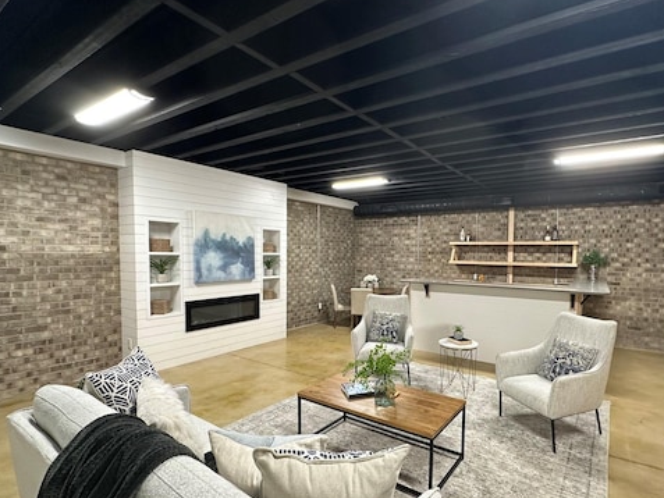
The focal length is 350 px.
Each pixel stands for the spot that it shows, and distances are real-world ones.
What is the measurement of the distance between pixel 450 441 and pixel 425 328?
238 centimetres

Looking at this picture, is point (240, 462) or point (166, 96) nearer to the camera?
point (240, 462)

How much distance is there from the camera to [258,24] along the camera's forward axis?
6.47 ft

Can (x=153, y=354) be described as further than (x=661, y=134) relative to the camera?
Yes

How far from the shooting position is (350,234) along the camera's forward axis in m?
8.42

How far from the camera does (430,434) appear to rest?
1.99m

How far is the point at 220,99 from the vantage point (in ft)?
10.0

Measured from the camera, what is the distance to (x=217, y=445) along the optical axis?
4.22ft

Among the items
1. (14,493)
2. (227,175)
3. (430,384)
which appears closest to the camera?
(14,493)

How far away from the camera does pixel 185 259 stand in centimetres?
498

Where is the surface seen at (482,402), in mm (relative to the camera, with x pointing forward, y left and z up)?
(3331, -1546, -1576)

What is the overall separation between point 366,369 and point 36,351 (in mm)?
3753

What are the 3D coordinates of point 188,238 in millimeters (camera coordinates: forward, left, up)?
(5011, 1862, 107)

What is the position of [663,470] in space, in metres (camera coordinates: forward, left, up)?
(2.12, -2.34, -1.57)

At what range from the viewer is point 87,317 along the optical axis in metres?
4.47

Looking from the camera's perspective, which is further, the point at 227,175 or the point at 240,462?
the point at 227,175

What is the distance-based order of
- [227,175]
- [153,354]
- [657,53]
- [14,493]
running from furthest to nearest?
[227,175] → [153,354] → [14,493] → [657,53]

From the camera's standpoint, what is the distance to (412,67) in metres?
2.25

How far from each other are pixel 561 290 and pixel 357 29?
3.51 metres

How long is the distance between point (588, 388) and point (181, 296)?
4656 mm

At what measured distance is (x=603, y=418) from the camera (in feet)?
9.43

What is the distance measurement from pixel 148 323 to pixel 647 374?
249 inches

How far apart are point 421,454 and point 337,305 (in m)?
4.48
